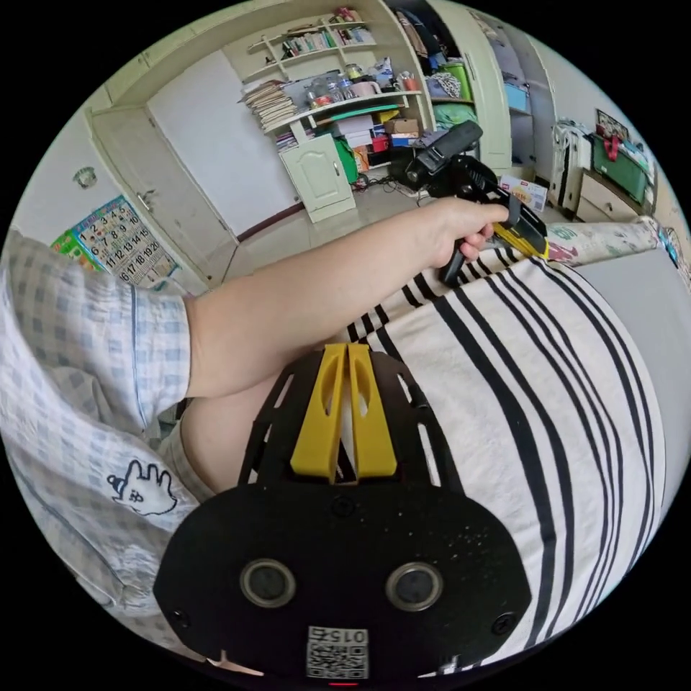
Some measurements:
Along the viewing direction, how far away is the spot at [309, 274]? No need to be exact.
15 centimetres
Is the spot at [405, 296] located more distant from the camera compared to the spot at [345, 205]?
No
Hey, which is nearer the camera, the spot at [509, 324] or the spot at [490, 273]?
The spot at [509, 324]
Give me the depth of the spot at [468, 439]. No need to be exact.
13 centimetres
